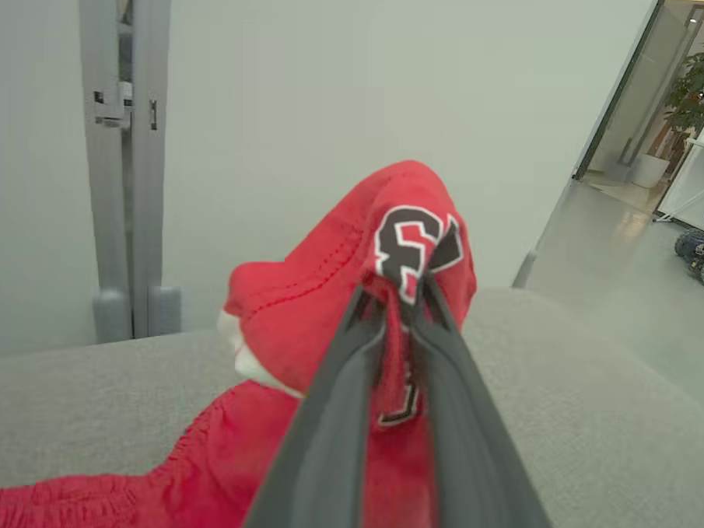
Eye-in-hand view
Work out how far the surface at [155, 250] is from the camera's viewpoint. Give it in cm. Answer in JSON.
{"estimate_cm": 54.6}
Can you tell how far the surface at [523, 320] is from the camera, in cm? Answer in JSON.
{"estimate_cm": 50.8}
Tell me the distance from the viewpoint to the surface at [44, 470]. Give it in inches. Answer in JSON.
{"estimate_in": 8.6}
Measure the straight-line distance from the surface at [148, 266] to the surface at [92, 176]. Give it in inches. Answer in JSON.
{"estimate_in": 5.5}
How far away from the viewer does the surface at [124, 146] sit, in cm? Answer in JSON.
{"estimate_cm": 46.4}
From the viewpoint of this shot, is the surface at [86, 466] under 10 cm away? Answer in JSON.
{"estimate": false}
